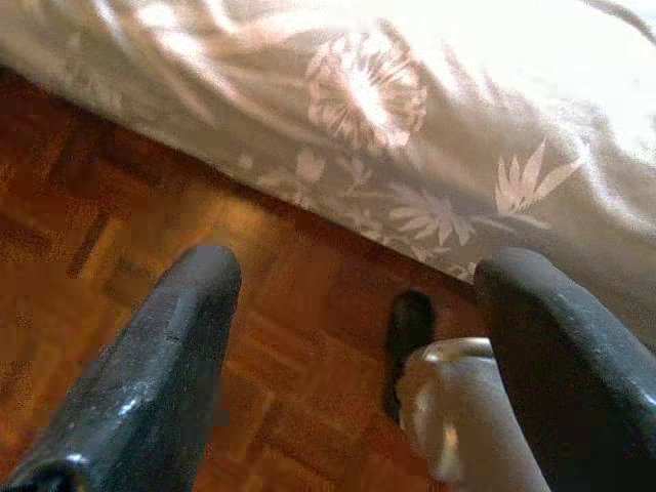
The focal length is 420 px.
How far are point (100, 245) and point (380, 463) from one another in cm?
61.2

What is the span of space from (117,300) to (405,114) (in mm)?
648

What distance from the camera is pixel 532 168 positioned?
242 millimetres

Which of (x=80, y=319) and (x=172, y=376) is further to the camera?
(x=80, y=319)

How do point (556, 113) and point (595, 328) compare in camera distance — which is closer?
point (595, 328)

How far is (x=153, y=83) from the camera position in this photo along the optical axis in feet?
0.995

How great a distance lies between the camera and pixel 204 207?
2.333ft

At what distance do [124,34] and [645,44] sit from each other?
331mm

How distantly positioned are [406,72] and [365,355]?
0.508m

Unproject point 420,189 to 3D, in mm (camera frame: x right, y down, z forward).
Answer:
(64, -42, 284)

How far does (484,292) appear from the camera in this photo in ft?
0.326

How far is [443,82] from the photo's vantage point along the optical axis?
0.242 m

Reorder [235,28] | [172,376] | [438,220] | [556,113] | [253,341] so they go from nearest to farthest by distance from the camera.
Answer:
[172,376], [556,113], [235,28], [438,220], [253,341]

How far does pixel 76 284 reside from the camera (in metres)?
0.729

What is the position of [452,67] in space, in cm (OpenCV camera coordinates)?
(7.4, -10.8, 24.0)

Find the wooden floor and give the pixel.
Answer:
(123, 185)

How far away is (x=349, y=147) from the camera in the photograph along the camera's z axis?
0.910ft

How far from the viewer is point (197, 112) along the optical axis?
1.007 feet
